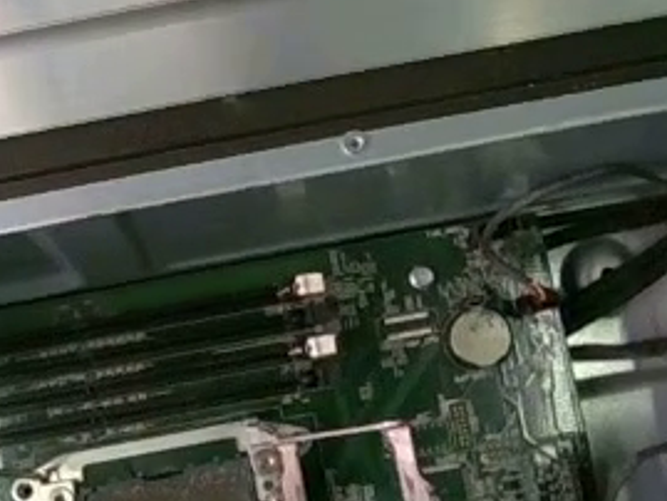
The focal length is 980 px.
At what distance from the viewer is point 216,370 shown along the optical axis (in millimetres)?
330

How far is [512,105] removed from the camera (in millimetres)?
198

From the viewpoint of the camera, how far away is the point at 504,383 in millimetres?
341

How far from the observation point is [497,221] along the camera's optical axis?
32.5 centimetres

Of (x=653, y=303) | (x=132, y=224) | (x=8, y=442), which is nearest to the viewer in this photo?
(x=132, y=224)

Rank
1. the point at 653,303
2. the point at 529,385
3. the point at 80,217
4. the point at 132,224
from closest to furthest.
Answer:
the point at 80,217 → the point at 132,224 → the point at 529,385 → the point at 653,303

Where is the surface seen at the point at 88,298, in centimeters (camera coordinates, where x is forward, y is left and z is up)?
(32.9, 8.4, -1.6)

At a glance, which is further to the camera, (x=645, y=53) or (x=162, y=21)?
(x=162, y=21)

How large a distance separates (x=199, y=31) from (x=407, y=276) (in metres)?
0.125

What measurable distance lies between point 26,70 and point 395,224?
15.5cm

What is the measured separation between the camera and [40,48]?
0.372 m

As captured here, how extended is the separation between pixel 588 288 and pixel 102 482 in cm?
18.3

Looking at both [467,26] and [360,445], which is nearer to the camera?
[360,445]

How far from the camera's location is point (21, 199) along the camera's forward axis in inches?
7.26

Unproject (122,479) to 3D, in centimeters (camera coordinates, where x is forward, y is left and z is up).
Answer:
(31.9, 7.1, -7.7)

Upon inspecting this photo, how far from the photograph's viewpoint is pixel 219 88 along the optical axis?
1.232 feet

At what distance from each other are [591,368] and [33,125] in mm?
224

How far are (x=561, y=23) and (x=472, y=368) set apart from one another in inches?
5.50

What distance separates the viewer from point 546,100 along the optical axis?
7.85 inches

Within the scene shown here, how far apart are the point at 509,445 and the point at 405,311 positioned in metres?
0.057

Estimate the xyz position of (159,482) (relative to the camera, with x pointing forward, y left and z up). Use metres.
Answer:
(0.320, 0.058, -0.078)

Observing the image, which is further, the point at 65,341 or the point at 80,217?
the point at 65,341

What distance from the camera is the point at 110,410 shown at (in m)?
0.323
